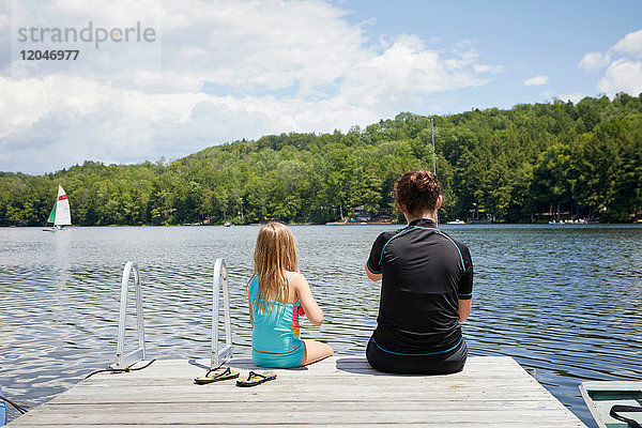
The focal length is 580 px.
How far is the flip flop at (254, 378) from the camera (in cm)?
432.6
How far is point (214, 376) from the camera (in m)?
4.49
